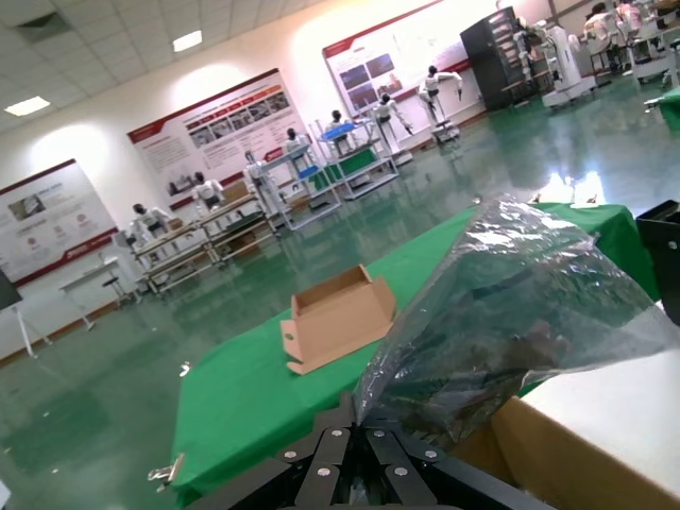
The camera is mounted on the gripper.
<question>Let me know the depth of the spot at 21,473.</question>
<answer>296 cm.</answer>
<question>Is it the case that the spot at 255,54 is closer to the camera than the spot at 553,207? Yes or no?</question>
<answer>No.</answer>
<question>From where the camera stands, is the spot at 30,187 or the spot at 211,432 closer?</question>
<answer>The spot at 211,432.</answer>
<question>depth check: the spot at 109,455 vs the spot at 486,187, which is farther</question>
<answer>The spot at 486,187.</answer>
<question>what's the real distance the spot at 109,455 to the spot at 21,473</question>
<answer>89 cm.</answer>
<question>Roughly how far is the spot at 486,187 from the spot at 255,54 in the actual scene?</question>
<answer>559 cm.</answer>
